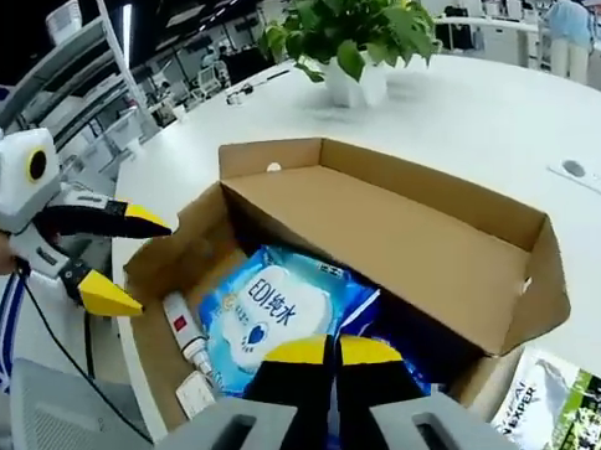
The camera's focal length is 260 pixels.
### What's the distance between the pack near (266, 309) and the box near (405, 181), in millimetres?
Looks like 196 mm.

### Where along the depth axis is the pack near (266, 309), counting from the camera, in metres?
0.167 m.

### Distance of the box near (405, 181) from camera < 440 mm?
yes

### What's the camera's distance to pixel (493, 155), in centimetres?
28.3 cm or so.

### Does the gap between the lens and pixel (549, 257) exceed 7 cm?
yes

